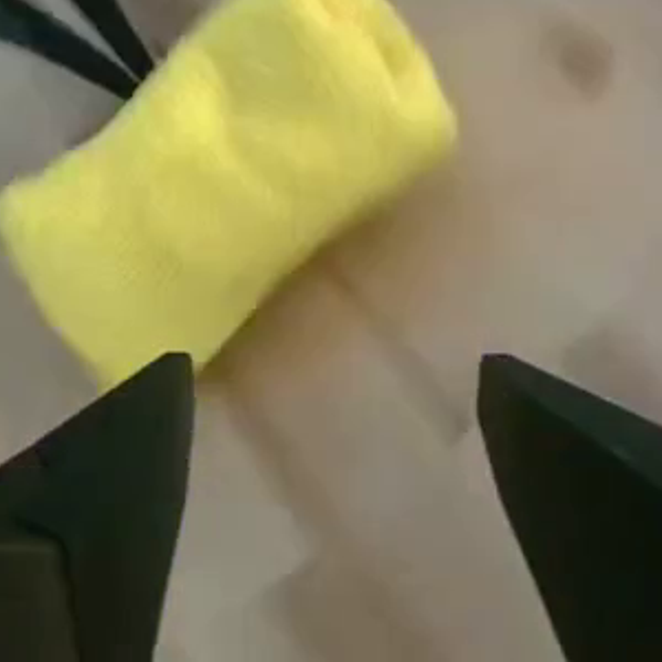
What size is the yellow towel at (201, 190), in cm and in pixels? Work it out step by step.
Actual size ≈ 11.1 cm
Endpoints: (50, 321), (399, 19)
Size in pixels = √((399 − 50)² + (321 − 19)²) = 462 px
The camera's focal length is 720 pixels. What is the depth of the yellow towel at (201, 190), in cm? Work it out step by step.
Depth = focal length × actual size ÷ size in pixels = 720 × 11.1 ÷ 462 = 17.3 cm
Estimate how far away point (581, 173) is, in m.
0.17
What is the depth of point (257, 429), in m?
0.18
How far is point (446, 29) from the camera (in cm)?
19.6
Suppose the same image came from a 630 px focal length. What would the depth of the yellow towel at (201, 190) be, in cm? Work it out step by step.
Depth = focal length × actual size ÷ size in pixels = 630 × 11.1 ÷ 462 = 15.1 cm
